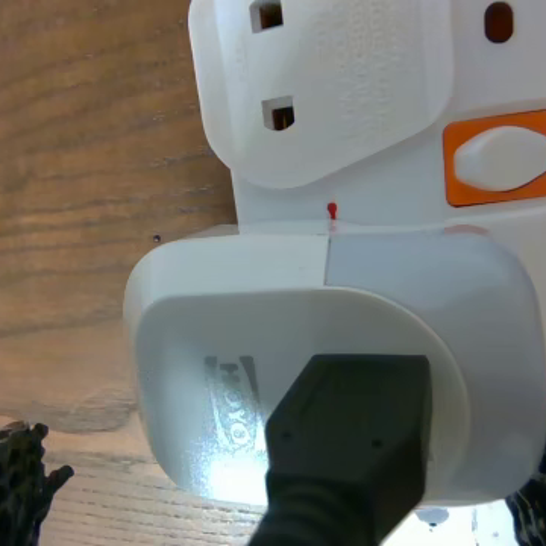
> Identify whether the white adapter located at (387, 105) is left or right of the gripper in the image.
The white adapter located at (387, 105)? right.
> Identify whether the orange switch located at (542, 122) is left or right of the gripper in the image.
The orange switch located at (542, 122)? right.
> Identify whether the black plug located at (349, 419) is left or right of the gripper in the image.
The black plug located at (349, 419)? right.
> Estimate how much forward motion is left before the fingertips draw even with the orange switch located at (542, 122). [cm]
Approx. 1.9 cm.
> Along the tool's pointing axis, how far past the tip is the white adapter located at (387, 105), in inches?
I'd say 0.8 in.
